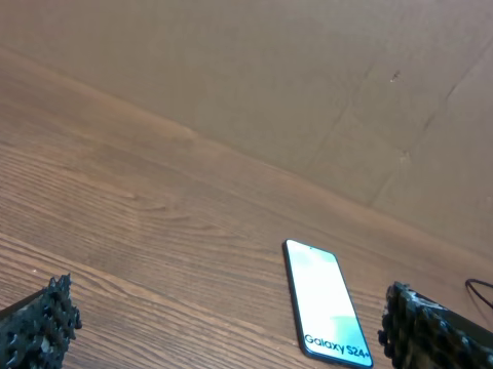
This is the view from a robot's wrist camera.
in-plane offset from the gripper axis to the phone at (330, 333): right 97mm, down 203mm
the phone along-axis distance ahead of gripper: 159mm
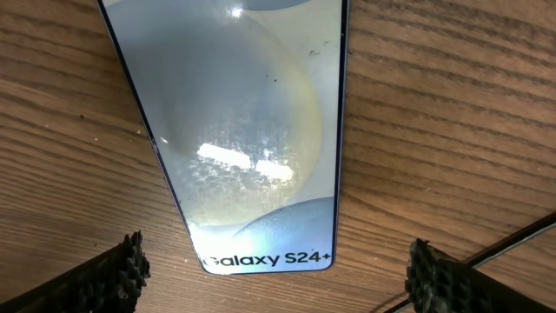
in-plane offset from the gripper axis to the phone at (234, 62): left 14mm, up 59mm
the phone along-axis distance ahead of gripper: 29mm
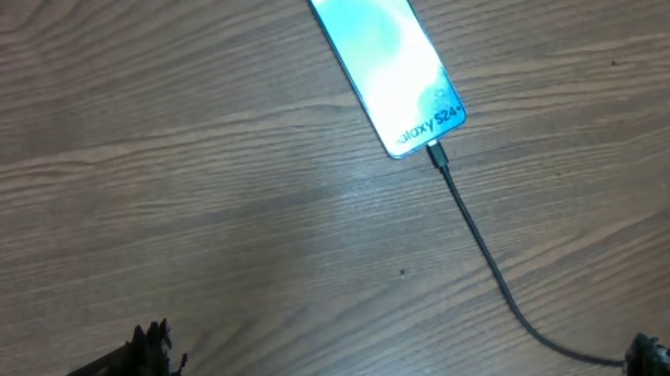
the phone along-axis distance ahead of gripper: 341mm
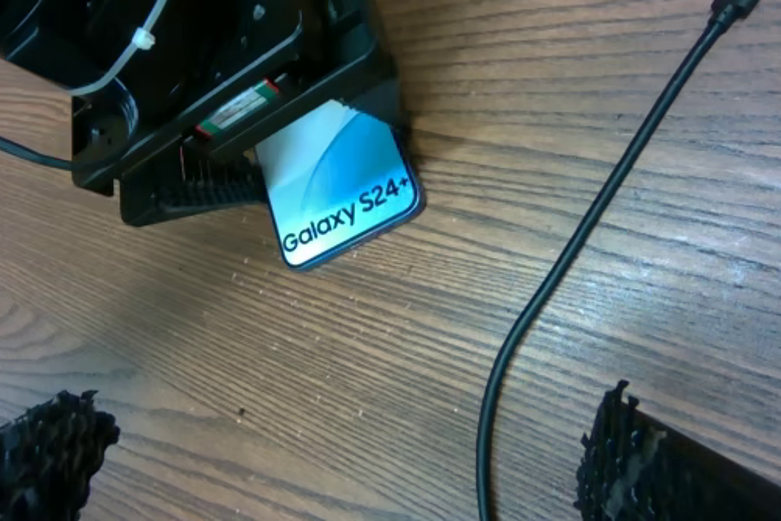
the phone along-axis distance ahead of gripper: 149mm
